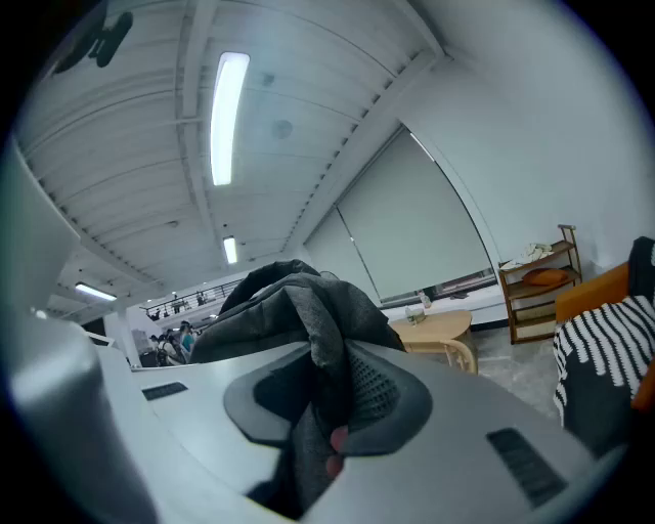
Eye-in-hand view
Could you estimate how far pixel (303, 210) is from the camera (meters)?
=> 4.00
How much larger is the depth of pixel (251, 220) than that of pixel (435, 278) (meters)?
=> 1.27
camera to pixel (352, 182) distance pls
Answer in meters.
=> 2.92
